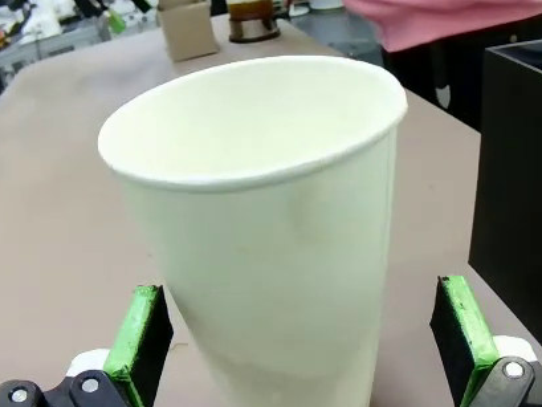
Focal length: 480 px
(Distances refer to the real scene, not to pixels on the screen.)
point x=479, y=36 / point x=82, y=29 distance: 209 centimeters
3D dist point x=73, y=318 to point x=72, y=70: 73 centimeters
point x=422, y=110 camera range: 50 centimeters
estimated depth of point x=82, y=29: 214 centimeters
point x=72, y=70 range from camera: 90 centimeters
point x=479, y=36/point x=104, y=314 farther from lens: point x=479, y=36
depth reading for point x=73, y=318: 31 centimeters
